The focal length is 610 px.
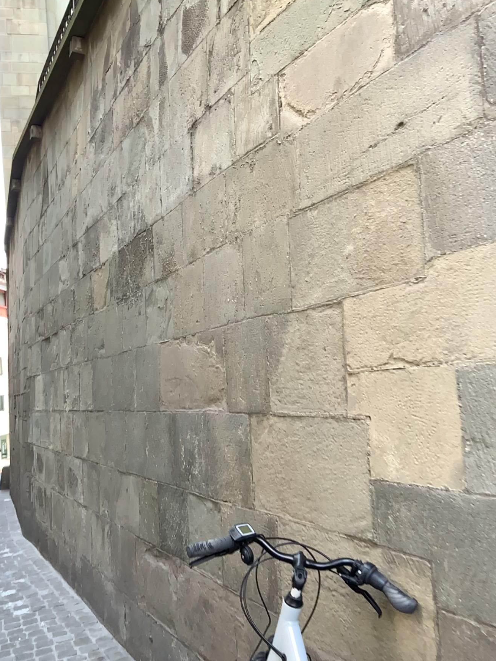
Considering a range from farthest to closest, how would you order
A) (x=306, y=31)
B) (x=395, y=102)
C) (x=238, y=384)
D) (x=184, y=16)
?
(x=184, y=16) → (x=238, y=384) → (x=306, y=31) → (x=395, y=102)

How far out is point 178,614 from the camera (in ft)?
9.26

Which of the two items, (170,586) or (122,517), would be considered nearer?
(170,586)

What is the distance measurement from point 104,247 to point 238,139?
70.1 inches

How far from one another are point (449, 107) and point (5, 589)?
4839mm

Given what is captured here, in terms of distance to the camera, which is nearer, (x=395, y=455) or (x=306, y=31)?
(x=395, y=455)

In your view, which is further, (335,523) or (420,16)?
(335,523)

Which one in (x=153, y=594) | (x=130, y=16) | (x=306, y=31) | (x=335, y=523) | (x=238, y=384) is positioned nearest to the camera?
(x=335, y=523)

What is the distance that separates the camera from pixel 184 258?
2833 millimetres

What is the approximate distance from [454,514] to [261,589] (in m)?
0.97

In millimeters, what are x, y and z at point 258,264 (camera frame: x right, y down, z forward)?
(39, -240, 2227)

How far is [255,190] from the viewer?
2.26 metres

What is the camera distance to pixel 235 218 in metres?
2.39

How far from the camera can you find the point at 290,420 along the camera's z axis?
2.04 m

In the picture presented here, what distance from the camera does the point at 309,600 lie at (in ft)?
6.28

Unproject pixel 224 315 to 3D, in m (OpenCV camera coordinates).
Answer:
(-0.09, -0.06, 2.46)

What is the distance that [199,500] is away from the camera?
2663 millimetres

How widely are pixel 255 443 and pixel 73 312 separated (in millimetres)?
2879

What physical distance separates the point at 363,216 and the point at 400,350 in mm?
411

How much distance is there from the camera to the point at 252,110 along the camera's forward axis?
229 centimetres

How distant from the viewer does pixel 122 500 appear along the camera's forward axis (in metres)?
3.60

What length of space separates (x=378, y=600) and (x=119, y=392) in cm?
236

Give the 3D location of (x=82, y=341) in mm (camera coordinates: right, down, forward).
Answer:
(-1215, 79, 4466)
